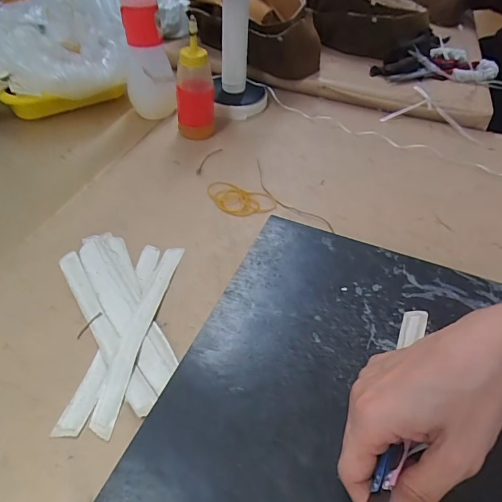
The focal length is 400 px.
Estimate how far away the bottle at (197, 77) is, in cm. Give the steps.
Endpoints: (193, 15), (193, 139)
Actual span ≈ 16.7 cm
Span in pixels = 139 − 15 = 124 px
Distance from the camera = focal length × actual span / span in pixels = 400 × 16.7 / 124 = 53.9 cm
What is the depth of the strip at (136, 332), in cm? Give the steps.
Endpoints: (171, 249), (96, 435)
Actual span ≈ 17.1 cm
Span in pixels = √((171 − 96)² + (435 − 249)²) = 201 px
Distance from the camera = focal length × actual span / span in pixels = 400 × 17.1 / 201 = 34.0 cm
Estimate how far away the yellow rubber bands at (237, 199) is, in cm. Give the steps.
Endpoints: (207, 190), (276, 208)
Actual span ≈ 8.5 cm
Span in pixels = √((276 − 207)² + (208 − 190)²) = 71 px
Distance from the camera = focal length × actual span / span in pixels = 400 × 8.5 / 71 = 47.9 cm
